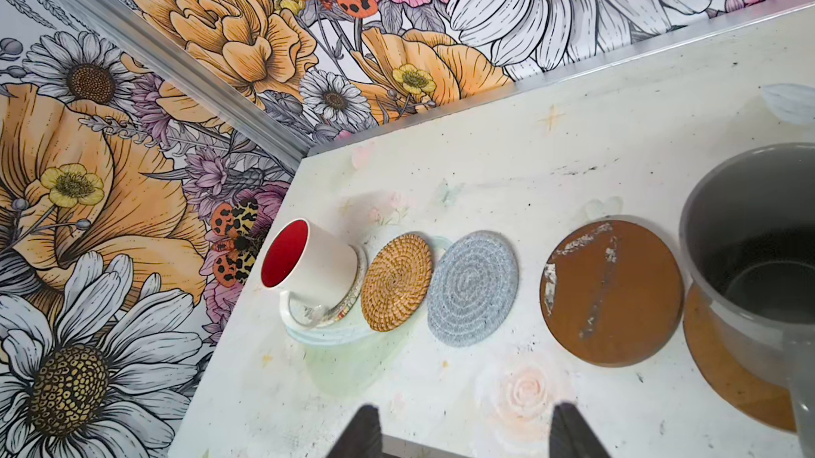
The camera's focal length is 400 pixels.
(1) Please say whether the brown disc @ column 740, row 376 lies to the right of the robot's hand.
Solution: yes
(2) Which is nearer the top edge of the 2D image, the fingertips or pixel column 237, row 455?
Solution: the fingertips
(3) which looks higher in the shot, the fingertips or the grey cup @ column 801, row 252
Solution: the grey cup @ column 801, row 252
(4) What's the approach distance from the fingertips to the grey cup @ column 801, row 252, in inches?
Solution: around 5.4 inches
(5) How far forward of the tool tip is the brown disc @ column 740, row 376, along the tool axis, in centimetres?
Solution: around 10.8 centimetres
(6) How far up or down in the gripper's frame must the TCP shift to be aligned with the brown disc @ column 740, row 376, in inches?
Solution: 4.5 inches down
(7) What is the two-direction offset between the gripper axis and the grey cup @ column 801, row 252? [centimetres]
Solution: 20.4 centimetres right; 4.8 centimetres down
